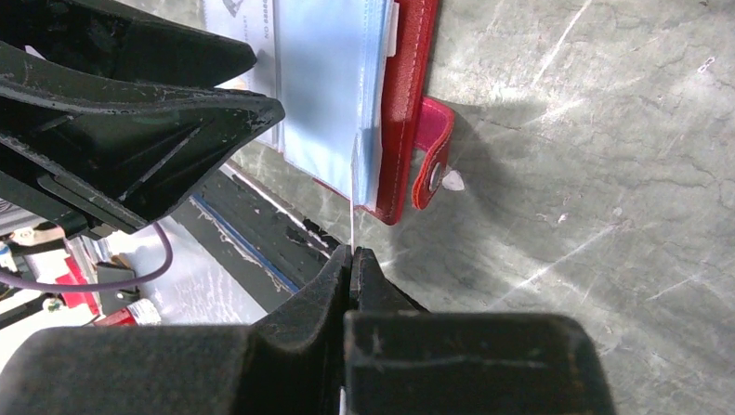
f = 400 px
For the surface at (201, 310) versus the surface at (351, 31), closer to the camera is the surface at (351, 31).
From the viewpoint of this photo, the surface at (723, 22) is 9.1 centimeters away.
The estimated depth of the surface at (529, 181) from the camera is 13.9 centimeters.
The distance from the camera to the surface at (581, 97) comes out to 11.8 centimeters.
From the lens, the surface at (237, 82) is about 22.7 centimeters away.
Judging by eye, the surface at (260, 88) is 21.6 centimeters from the camera.
